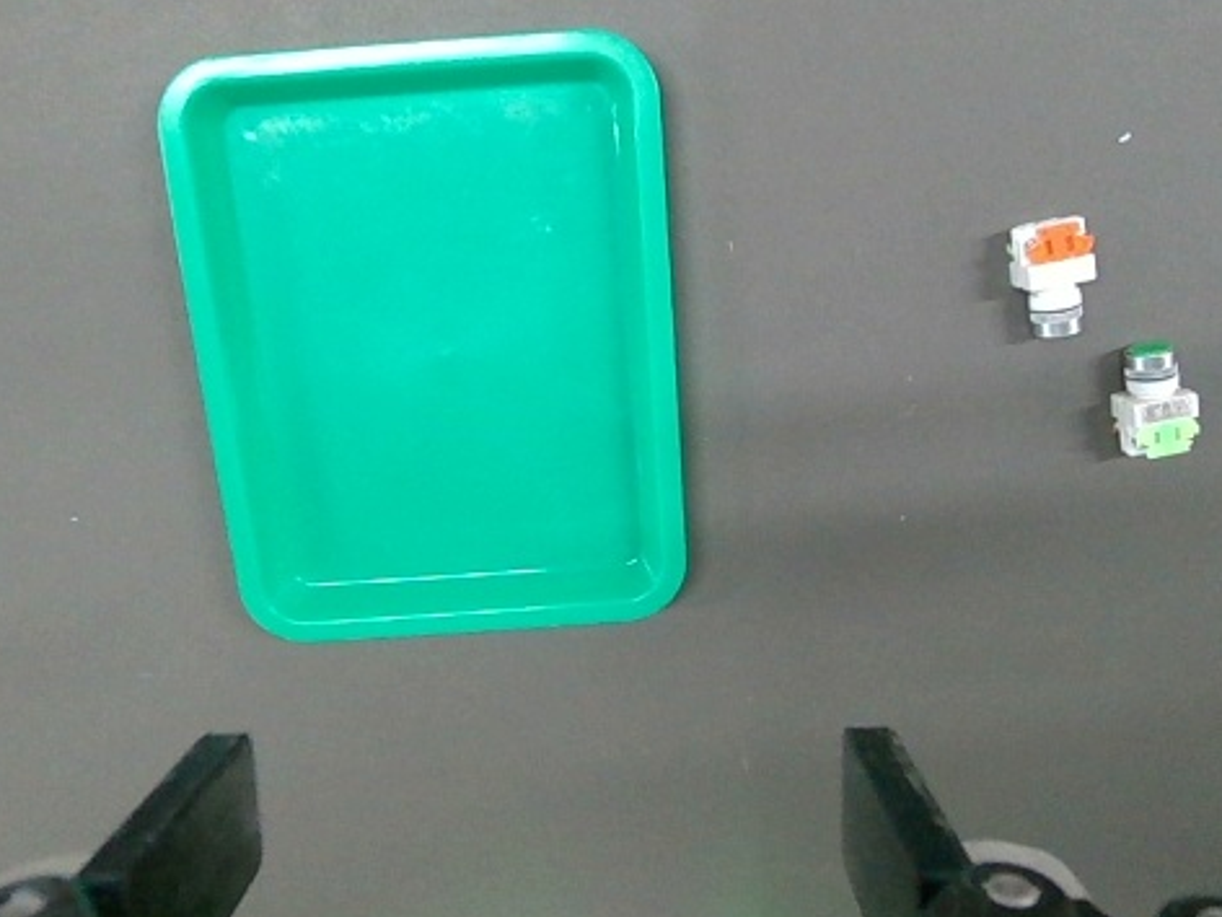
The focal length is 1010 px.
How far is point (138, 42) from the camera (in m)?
0.54
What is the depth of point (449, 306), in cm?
57.5
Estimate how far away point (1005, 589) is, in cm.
62.5
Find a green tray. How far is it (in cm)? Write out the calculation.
Location: (428, 330)
Edges: (404, 45), (450, 632)
Span in pixels = √((450 - 404)² + (632 - 45)²) = 589 px
True span ≈ 33.0 cm
Distance = focal length × true span / span in pixels = 1010 × 33.0 / 589 = 56.6 cm
